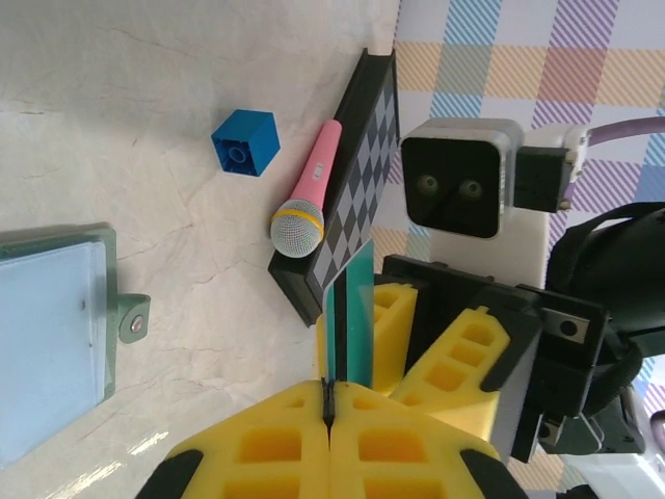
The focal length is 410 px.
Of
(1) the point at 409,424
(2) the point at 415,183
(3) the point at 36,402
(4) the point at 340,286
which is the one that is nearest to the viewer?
(1) the point at 409,424

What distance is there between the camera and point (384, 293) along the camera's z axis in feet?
0.539

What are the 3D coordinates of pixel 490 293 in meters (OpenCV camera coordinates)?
(0.063, 0.016, 0.155)

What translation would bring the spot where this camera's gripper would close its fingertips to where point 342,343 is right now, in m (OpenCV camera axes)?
(0.003, -0.010, 0.017)

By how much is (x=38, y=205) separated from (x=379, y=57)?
1.605 ft

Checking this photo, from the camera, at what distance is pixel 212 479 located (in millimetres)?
55

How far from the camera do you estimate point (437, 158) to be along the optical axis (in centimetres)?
15.6

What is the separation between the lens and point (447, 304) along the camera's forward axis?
0.178 meters

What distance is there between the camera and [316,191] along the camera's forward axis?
0.412 metres

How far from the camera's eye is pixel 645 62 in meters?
0.640

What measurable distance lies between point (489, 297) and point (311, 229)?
9.60 inches

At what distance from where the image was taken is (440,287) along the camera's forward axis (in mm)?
179

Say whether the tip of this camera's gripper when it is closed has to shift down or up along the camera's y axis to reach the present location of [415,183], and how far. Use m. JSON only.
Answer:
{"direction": "up", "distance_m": 0.063}

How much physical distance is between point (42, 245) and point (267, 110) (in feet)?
0.731

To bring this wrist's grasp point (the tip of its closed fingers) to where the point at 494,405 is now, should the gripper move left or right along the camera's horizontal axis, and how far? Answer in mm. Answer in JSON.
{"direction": "right", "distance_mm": 47}

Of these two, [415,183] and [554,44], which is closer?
[415,183]

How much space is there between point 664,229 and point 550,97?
603 mm

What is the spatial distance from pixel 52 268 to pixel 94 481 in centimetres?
14.8

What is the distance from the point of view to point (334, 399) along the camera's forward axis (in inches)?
3.08

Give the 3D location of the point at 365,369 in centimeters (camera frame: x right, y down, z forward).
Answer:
(1.2, 3.7, 12.8)

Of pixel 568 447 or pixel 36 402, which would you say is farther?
pixel 568 447

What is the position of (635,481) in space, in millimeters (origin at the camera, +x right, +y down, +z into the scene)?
(211, 158, 276)

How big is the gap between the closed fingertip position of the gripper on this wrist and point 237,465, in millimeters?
37

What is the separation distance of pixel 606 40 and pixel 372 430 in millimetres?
826

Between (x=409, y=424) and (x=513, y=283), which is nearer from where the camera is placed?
(x=409, y=424)

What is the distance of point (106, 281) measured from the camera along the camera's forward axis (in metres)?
0.219

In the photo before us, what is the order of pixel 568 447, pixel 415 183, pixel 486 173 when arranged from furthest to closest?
pixel 568 447 → pixel 415 183 → pixel 486 173
